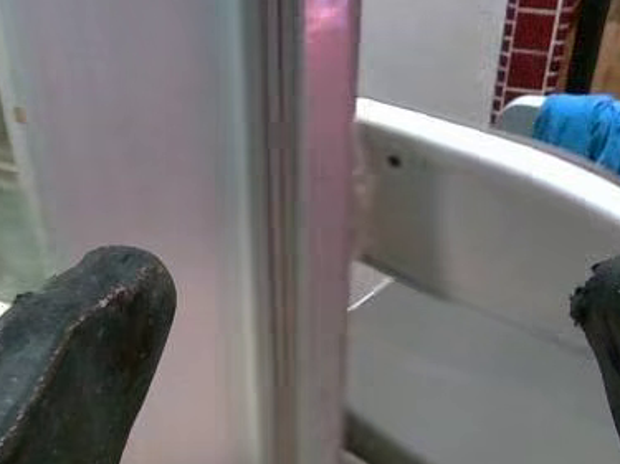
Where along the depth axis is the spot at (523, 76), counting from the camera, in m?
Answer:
0.879
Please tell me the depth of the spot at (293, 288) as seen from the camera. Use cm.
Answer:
29.2
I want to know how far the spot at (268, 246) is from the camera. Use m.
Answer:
0.285
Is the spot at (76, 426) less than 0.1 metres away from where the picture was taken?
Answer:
yes
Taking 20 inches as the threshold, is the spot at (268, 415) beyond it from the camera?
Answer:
no
